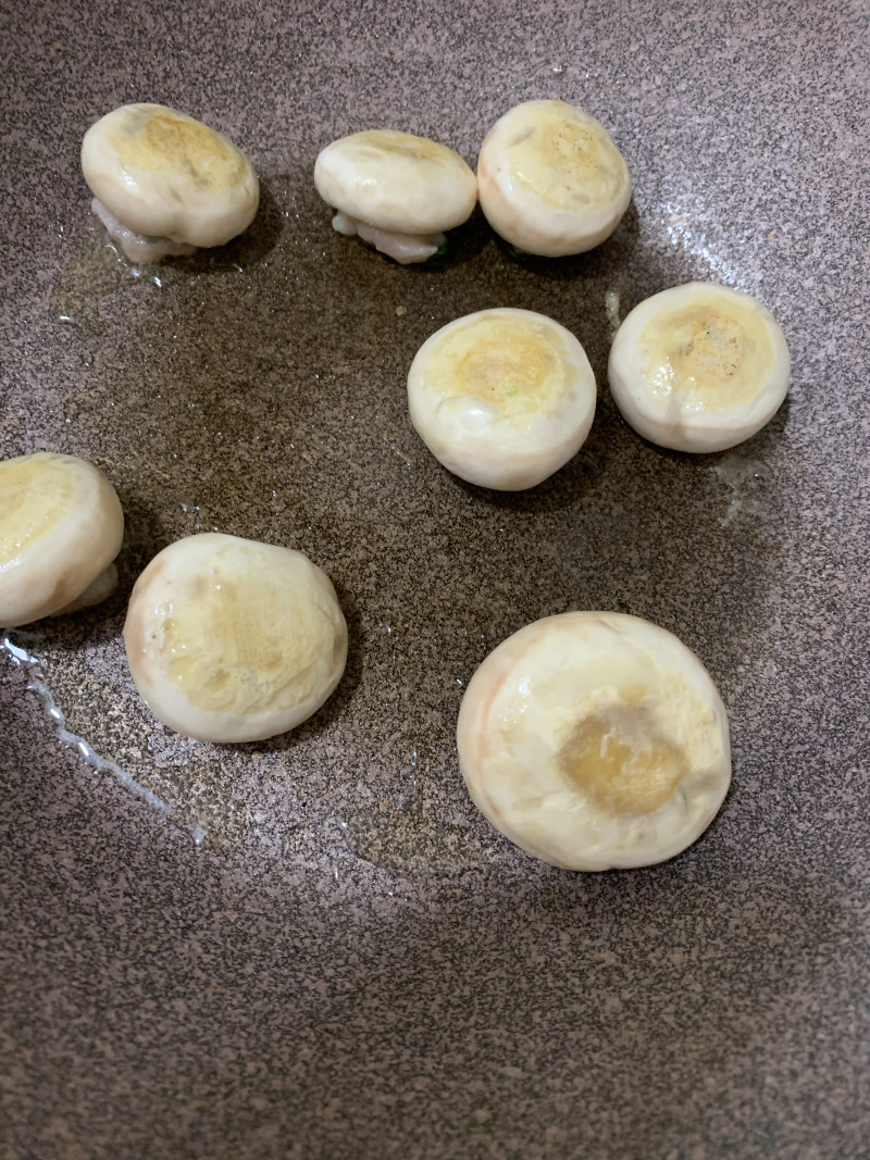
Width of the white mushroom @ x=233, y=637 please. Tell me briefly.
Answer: About 1.6 inches.
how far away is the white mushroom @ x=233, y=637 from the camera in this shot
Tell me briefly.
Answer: Around 7.2 inches.
